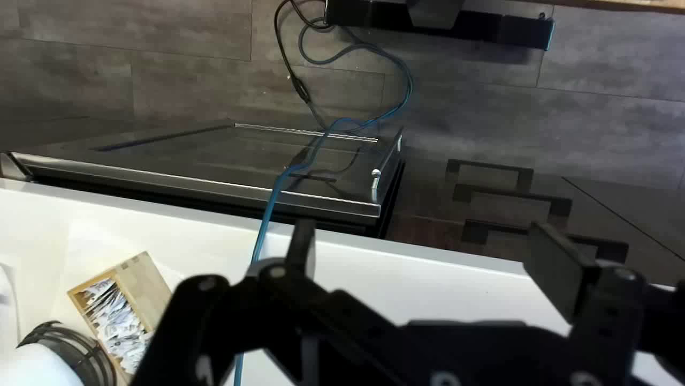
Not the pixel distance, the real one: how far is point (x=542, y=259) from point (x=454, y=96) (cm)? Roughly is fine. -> About 120 centimetres, straight-line.
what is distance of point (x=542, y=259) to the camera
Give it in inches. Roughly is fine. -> That's 6 inches.
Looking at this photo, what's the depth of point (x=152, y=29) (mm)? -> Roughly 1408 millimetres from the viewpoint.
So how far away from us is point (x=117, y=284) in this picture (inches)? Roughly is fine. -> Approximately 20 inches.
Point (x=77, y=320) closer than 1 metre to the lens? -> yes
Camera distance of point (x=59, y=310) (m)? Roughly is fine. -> Point (x=59, y=310) sits about 0.61 metres away.
